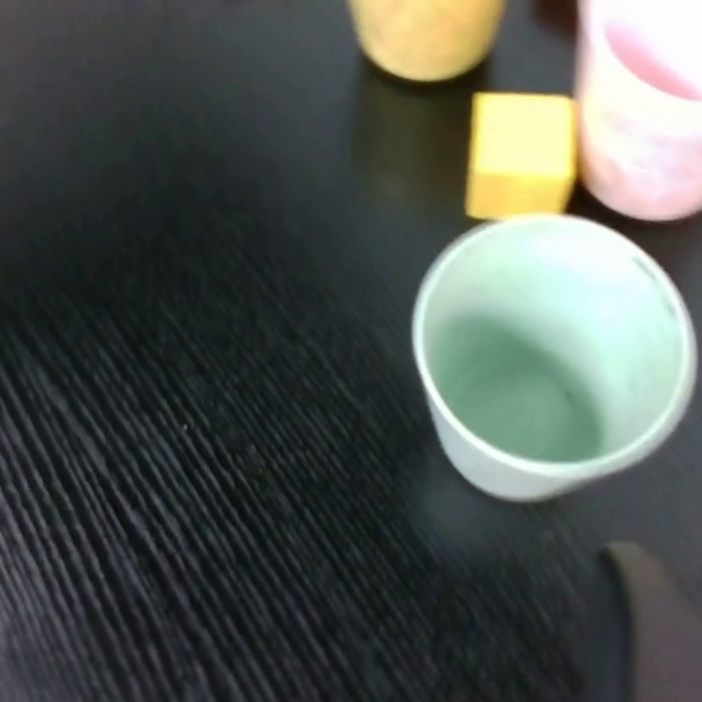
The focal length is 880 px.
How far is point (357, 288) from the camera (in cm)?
36.9
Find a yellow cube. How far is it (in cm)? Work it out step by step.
Pixel: (522, 157)
Endpoints: (470, 156), (575, 156)
Apparent size = 575 − 470 = 105 px
Physical size ≈ 4.2 cm
Distance = focal length × physical size / apparent size = 880 × 4.2 / 105 = 35.2 cm
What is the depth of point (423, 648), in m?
0.316
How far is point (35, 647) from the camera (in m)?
0.324
